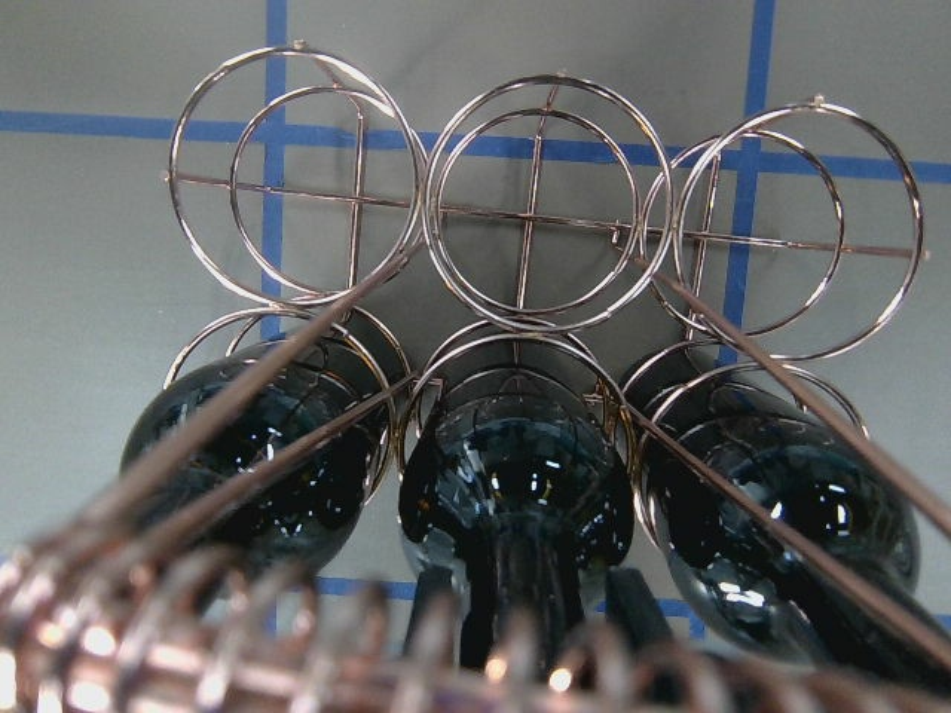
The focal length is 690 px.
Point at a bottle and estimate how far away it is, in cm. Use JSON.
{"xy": [516, 501], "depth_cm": 17.8}
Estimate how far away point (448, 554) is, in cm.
18.7
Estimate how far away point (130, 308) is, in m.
0.357
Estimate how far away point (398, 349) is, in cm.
35.1
